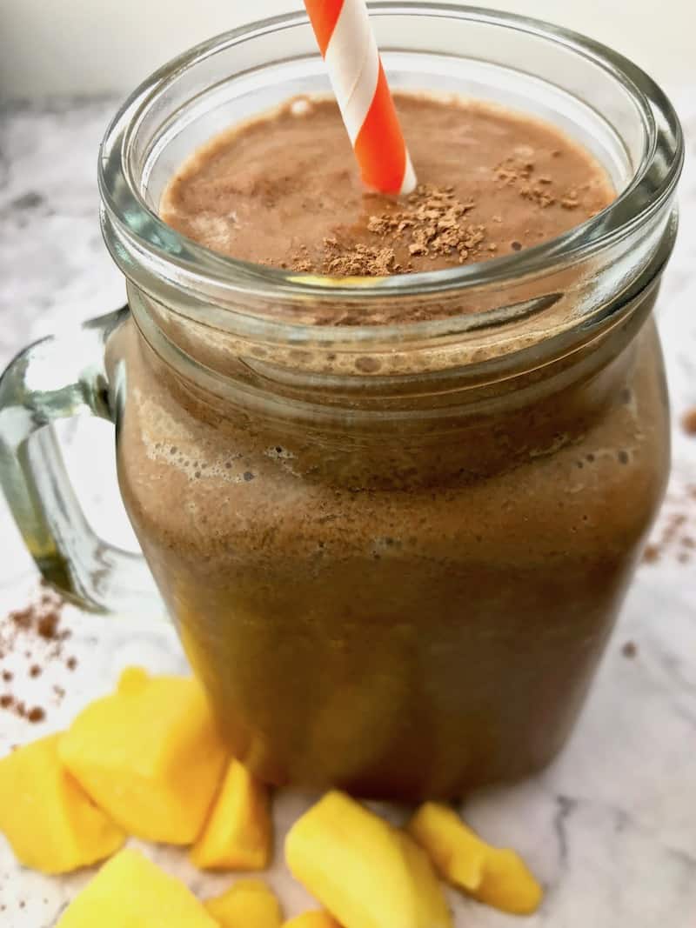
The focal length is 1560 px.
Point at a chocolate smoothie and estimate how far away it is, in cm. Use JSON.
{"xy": [395, 486], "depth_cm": 22.9}
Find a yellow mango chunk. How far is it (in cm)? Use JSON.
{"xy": [150, 756], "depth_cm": 28.5}
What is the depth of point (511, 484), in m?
0.23
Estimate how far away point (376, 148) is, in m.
0.24
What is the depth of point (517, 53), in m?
0.26
